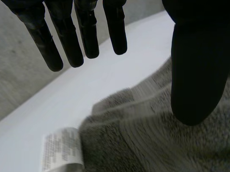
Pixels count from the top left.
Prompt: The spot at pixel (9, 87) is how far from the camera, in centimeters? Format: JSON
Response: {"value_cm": 53.2}

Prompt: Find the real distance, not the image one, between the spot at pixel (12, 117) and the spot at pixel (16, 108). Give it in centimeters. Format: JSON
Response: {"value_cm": 6.7}

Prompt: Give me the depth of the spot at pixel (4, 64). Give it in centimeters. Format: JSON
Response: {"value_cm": 52.4}

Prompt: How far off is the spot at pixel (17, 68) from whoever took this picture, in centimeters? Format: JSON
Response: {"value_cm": 54.9}

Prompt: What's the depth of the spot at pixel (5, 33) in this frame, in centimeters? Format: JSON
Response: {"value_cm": 52.8}

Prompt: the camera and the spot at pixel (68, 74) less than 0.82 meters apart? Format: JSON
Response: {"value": true}

